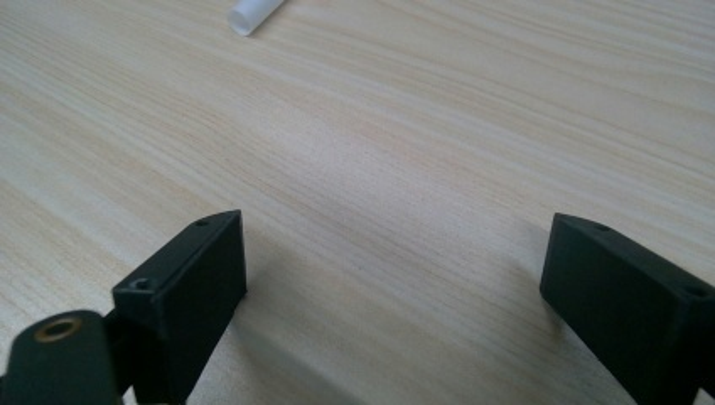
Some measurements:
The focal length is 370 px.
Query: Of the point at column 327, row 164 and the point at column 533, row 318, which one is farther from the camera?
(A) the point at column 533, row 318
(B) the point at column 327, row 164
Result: B
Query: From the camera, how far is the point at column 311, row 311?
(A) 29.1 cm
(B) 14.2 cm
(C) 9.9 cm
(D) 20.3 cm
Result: C
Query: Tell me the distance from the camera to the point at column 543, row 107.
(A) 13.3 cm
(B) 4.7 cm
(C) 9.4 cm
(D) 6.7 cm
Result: A
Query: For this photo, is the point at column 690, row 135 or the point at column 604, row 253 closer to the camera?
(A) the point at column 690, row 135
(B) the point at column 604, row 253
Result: B
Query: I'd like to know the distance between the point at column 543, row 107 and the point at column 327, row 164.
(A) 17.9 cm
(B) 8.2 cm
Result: B
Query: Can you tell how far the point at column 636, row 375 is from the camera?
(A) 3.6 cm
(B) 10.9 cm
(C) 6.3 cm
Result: C
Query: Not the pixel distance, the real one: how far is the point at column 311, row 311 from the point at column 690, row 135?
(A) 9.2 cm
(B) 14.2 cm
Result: B
